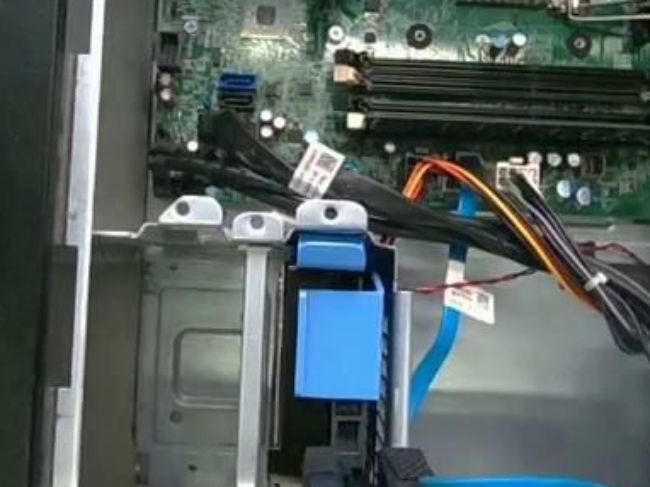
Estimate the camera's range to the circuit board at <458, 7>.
31.3 centimeters.
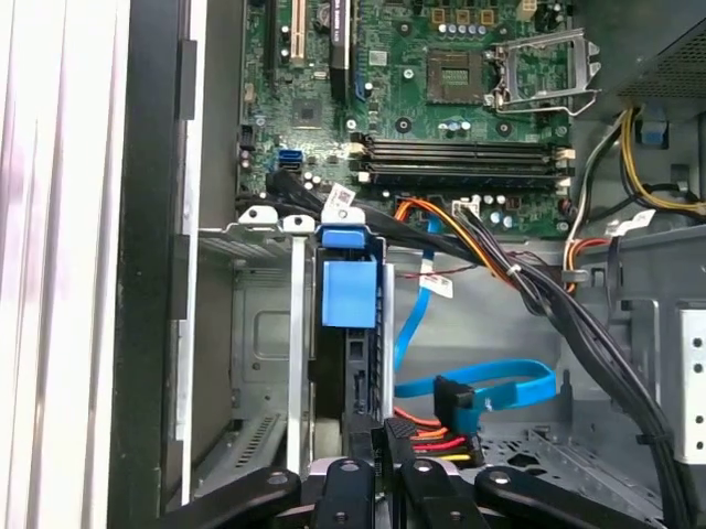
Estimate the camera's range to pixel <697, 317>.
17.3 centimeters.
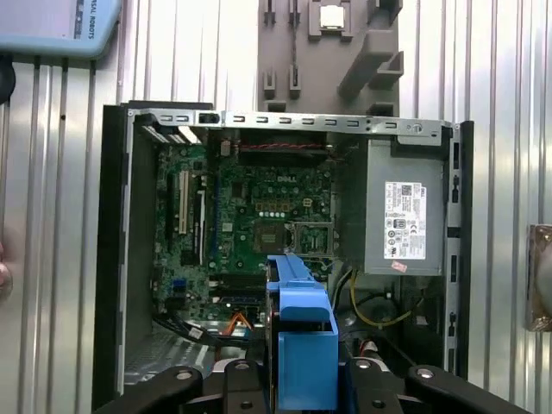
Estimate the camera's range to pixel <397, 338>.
47.3 centimeters.
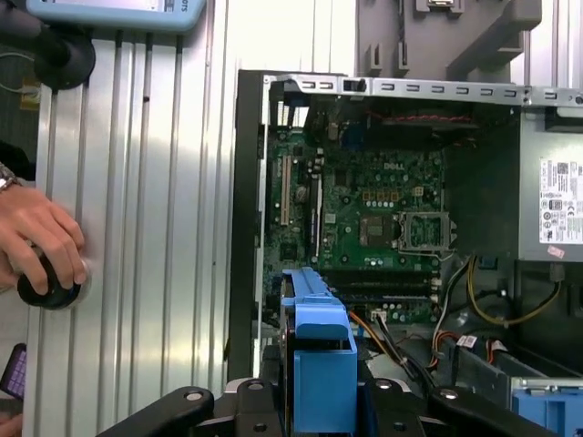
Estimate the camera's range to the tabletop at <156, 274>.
47.6 centimeters.
